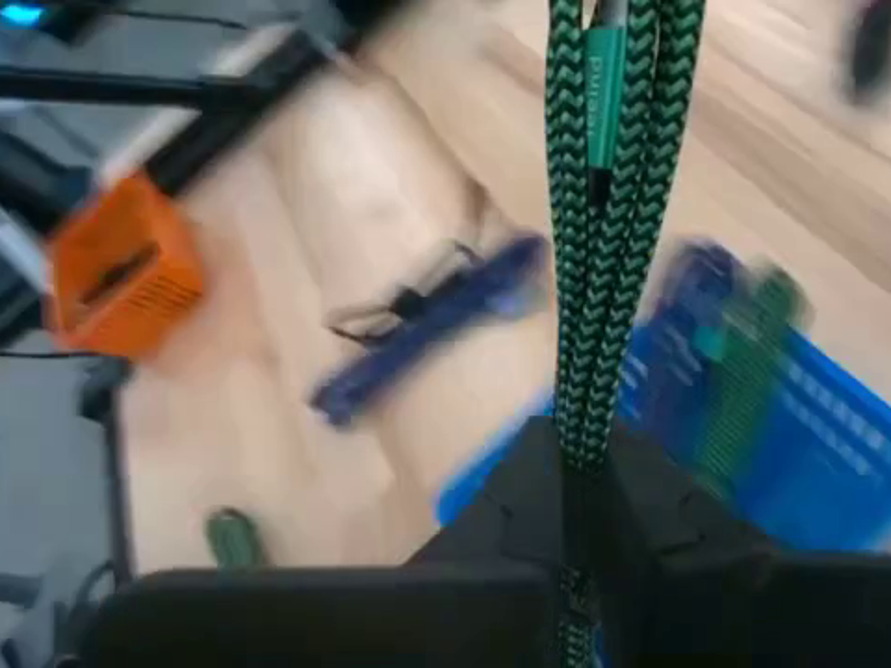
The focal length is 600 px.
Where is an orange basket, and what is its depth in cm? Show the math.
Location: (129, 279)
Edges: (56, 340), (180, 215)
Size in the image = √((180 − 56)² + (340 − 215)²) = 176 px
Physical size ≈ 14.1 cm
Depth = focal length × physical size / size in the image = 600 × 14.1 / 176 = 48.1 cm
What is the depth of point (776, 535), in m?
0.24
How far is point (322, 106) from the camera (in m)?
0.54
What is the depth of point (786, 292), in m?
0.21
